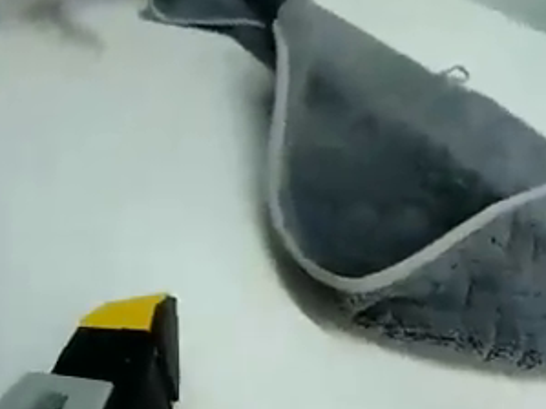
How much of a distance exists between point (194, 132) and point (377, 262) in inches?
5.59

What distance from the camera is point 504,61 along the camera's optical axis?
47.3cm

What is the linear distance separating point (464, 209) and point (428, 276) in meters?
0.064

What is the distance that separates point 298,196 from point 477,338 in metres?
0.113

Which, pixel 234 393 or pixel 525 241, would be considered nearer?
pixel 234 393

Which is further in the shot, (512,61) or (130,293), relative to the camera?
(512,61)

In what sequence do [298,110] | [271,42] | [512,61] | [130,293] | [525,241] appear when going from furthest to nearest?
[512,61]
[271,42]
[298,110]
[525,241]
[130,293]

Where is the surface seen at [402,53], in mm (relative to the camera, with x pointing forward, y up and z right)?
(404, 174, 147)

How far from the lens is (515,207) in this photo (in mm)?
208

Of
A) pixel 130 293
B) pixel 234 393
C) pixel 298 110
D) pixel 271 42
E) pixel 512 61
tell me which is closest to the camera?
pixel 234 393

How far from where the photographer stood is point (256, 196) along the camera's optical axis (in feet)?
0.701

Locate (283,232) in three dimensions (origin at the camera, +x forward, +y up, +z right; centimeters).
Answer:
(18.1, -1.3, 0.5)

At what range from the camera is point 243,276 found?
0.577ft

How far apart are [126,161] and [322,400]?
6.40 inches

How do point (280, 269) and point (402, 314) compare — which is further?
point (280, 269)

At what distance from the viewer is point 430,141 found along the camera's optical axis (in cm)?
25.8

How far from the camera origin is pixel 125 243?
0.177 meters

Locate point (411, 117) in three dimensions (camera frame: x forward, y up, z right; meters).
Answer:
(0.278, 0.066, 0.106)

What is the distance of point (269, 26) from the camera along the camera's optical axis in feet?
1.176

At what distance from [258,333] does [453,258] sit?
0.338 ft

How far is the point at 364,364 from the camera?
0.489ft

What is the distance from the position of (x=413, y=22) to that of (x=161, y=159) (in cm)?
48.5

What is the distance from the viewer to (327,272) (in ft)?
0.535
